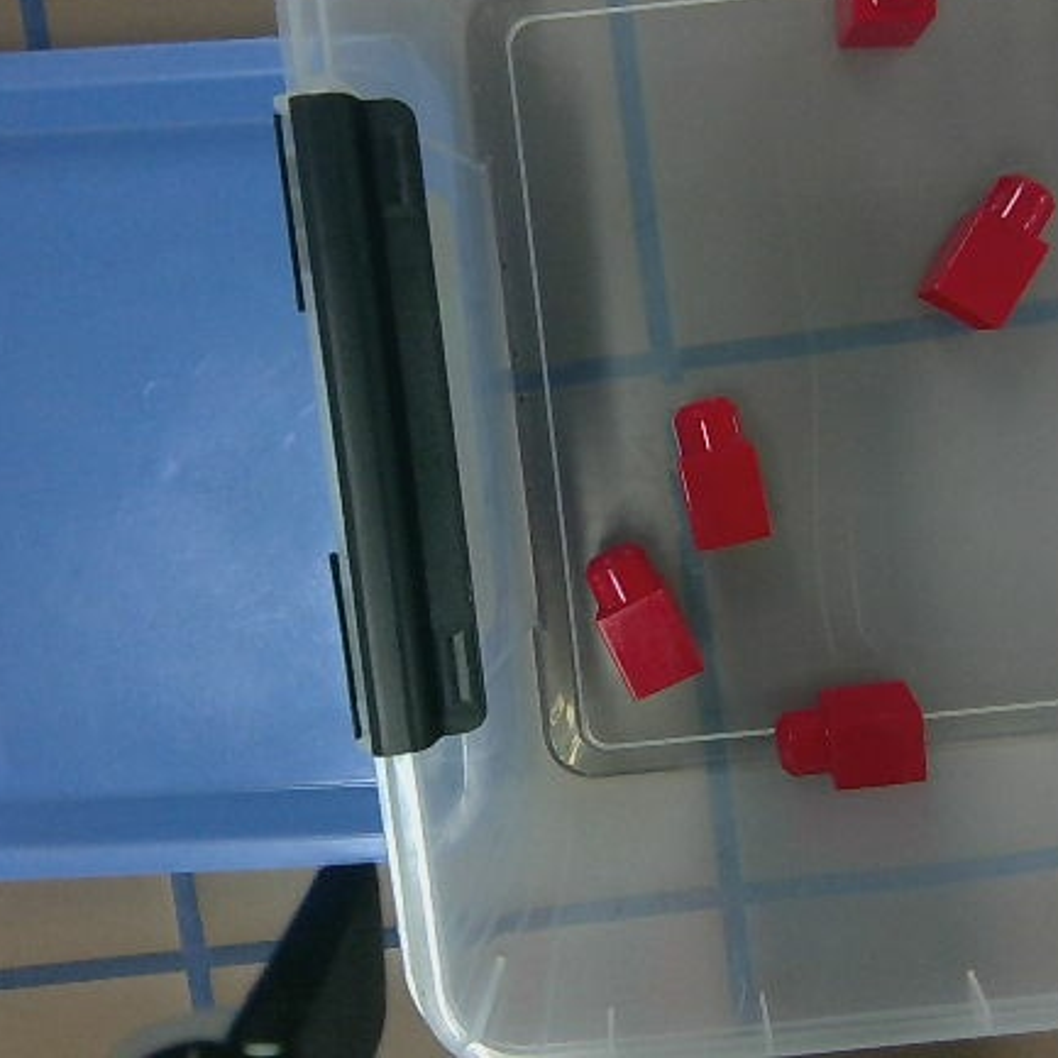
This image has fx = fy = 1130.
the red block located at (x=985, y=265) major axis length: 2 inches.
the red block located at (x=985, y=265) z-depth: 17 inches.
